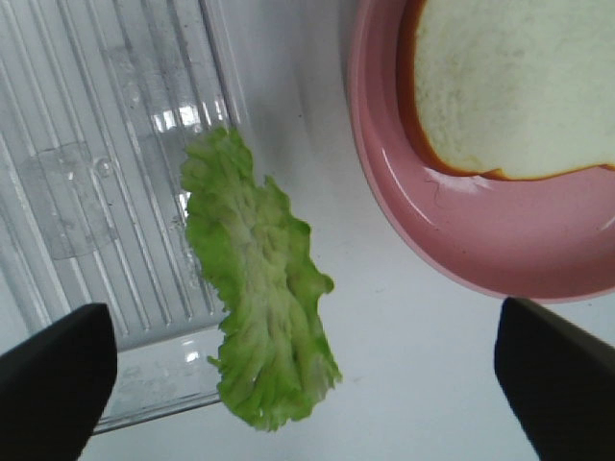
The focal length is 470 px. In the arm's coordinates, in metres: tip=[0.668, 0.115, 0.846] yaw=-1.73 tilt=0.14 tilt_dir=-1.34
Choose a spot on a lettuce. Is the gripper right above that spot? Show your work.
Lettuce: at (276, 365)
Spot straight below the gripper: (289, 271)
Gap right in the picture ≈ -0.006 m
Gap up in the picture ≈ -0.022 m
Picture right, in the arm's axes = (cos(yaw), sin(yaw)) = (cos(-1.73), sin(-1.73)) = (-0.159, -0.987)
Picture up, in the arm's axes = (-sin(yaw), cos(yaw)) = (0.987, -0.159)
Move = gap right × picture right + gap up × picture up = -0.006 × (-0.159, -0.987) + (-0.022) × (0.987, -0.159) = (-0.021, 0.009) m
New position = tip + move = (0.668, 0.115) + (-0.021, 0.009) = (0.647, 0.124) m
Length of the move = √((-0.021)² + 0.009²) = 0.023 m
Lined up (within 0.02 m)? 0.023 ≥ 0.02, so no
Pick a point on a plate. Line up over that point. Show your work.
Plate: at (530, 239)
Spot straight below the gripper: (289, 271)
Gap right in the picture ≈ 0.134 m
Gap up in the picture ≈ -0.021 m, after correcting for the viewing angle (in raw pixels, the point is above the landing spot)
Picture right, in the arm's axes = (cos(yaw), sin(yaw)) = (cos(-1.73), sin(-1.73)) = (-0.159, -0.987)
Picture up, in the arm's axes = (-sin(yaw), cos(yaw)) = (0.987, -0.159)
Move = gap right × picture right + gap up × picture up = 0.134 × (-0.159, -0.987) + (-0.021) × (0.987, -0.159) = (-0.042, -0.129) m
New position = tip + move = (0.668, 0.115) + (-0.042, -0.129) = (0.626, -0.014) m
Length of the move = √((-0.042)² + (-0.129)²) = 0.136 m
Lined up to begin with (within 0.02 m)? 0.136 ≥ 0.02, so no
